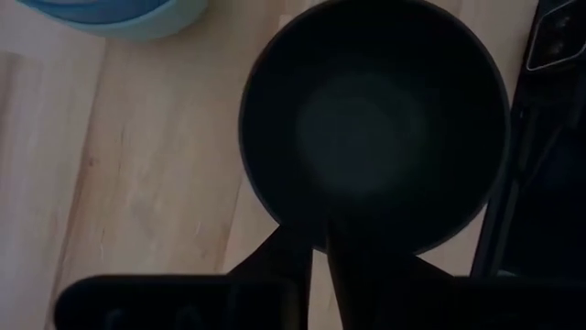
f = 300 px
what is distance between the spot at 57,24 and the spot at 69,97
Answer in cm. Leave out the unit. 6.2
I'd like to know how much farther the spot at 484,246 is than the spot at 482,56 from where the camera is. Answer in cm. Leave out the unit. 8.1
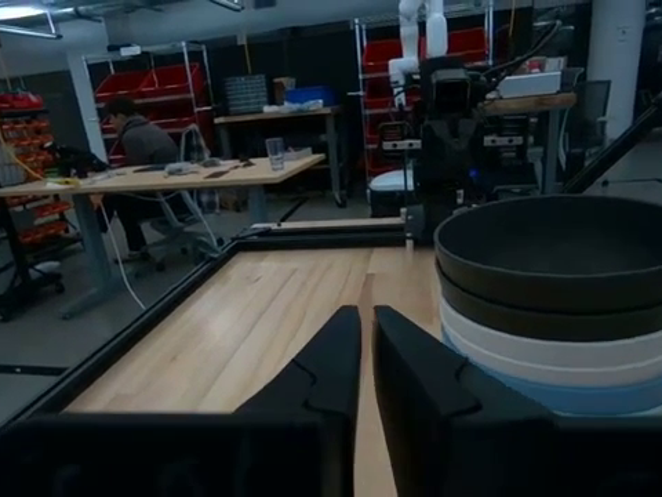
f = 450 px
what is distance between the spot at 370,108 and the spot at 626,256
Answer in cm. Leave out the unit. 466.8
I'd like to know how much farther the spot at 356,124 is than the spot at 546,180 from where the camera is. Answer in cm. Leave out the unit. 251.1
